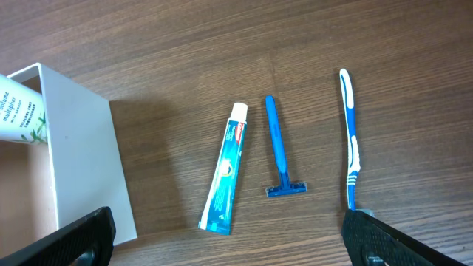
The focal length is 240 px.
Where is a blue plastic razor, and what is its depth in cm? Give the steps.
Pixel: (288, 188)
Edge pixels: (270, 95), (287, 194)
Span in pixels = sqrt((287 - 270)^2 + (194 - 95)^2) = 100 px
Real span: about 11.1 cm
Depth = focal length * real span / span in pixels = 240 * 11.1 / 100 = 26.6 cm
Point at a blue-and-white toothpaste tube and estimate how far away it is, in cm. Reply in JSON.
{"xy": [214, 222], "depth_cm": 25.6}
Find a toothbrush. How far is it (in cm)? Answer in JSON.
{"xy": [345, 82], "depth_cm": 26.6}
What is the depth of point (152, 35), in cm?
34.2
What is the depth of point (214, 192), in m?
0.259
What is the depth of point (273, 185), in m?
0.263
